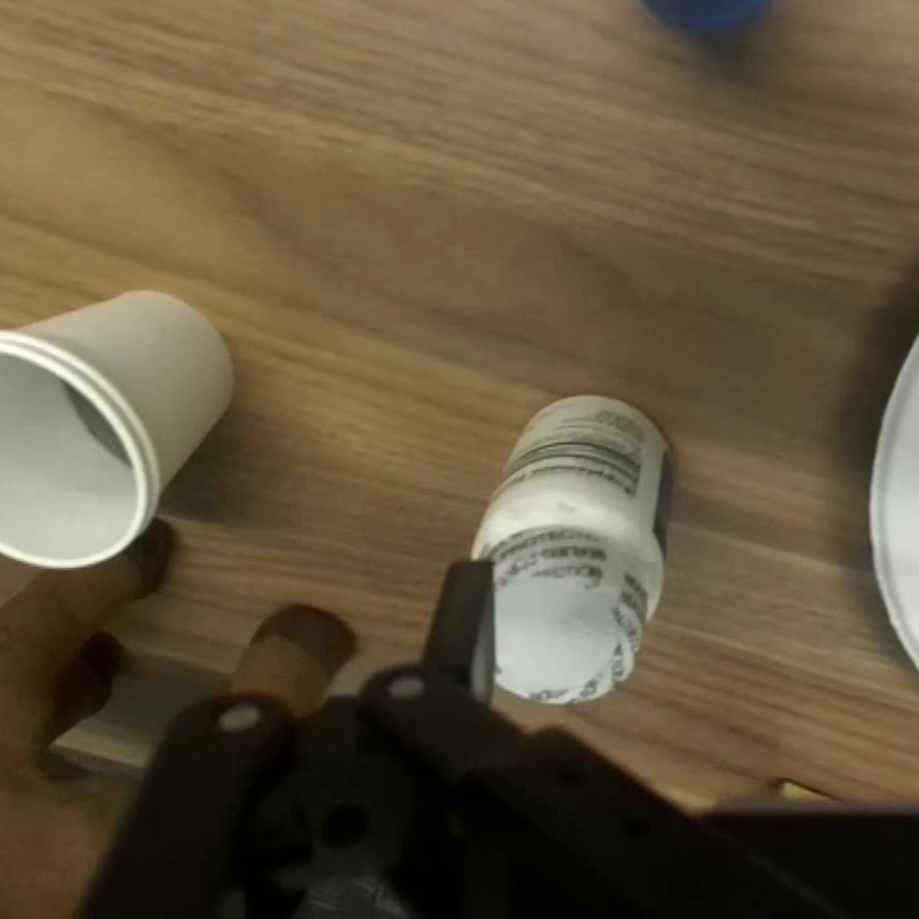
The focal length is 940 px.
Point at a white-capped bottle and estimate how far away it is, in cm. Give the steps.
Location: (575, 521)
Endpoints: (476, 539), (664, 558)
Size in pixels = sqrt((664 - 476)**2 + (558 - 539)**2) = 189 px
Actual size ~ 4.3 cm
Depth = focal length * actual size / size in pixels = 940 * 4.3 / 189 = 21.4 cm
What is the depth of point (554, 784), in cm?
9.0
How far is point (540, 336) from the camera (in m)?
0.260
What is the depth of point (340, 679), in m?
0.329
